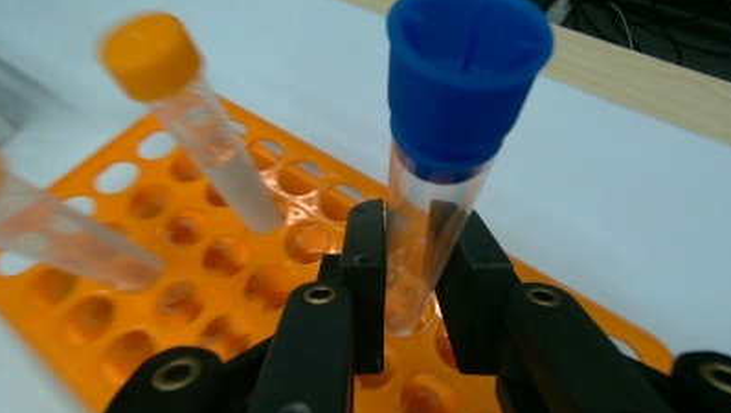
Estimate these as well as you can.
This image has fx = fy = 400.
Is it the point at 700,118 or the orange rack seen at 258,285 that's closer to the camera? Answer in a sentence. The orange rack seen at 258,285 is closer.
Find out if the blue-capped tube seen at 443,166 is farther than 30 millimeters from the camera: yes
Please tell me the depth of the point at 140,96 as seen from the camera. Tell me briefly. Somewhere near 94 millimeters.
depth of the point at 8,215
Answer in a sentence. The point at 8,215 sits about 89 millimeters away.
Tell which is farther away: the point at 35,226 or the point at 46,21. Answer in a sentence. The point at 46,21 sits farther back.
